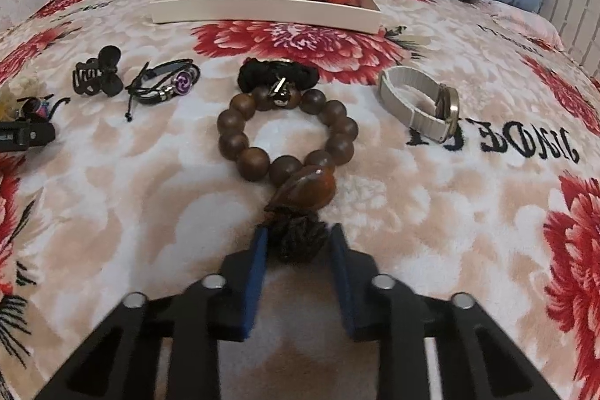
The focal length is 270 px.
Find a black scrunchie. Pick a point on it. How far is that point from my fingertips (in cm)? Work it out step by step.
Where the fingertips would meet: pixel (299, 235), depth ≈ 12.9 cm
Black scrunchie: pixel (253, 74), depth ≈ 20.1 cm
Forward = object depth − fingertip depth = 20.1 − 12.9 = 7.2 cm
Right of the fingertips ≈ -3.5 cm
Down from the fingertips ≈ -10.4 cm
Distance = √(forward² + right² + down²) = √(7.2² + (-3.5)² + (-10.4)²) = 13.1 cm
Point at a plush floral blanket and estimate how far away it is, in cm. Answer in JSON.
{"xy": [524, 212], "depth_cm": 14.3}
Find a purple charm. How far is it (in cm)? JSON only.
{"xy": [183, 83], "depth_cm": 20.5}
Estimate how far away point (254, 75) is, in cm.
20.1
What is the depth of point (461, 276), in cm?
11.2
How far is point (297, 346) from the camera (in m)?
0.086
